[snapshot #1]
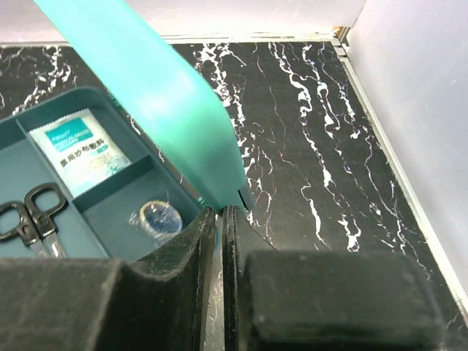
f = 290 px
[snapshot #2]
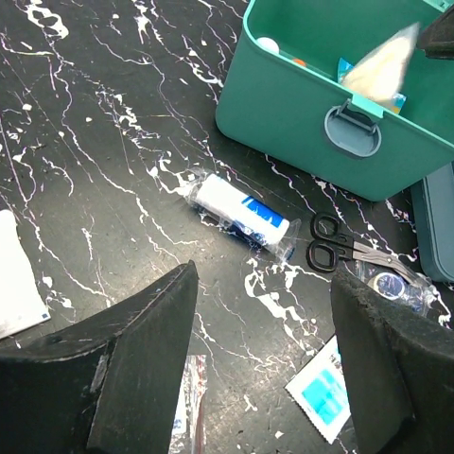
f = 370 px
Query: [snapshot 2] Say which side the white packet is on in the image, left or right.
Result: right
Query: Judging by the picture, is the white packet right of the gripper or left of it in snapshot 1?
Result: left
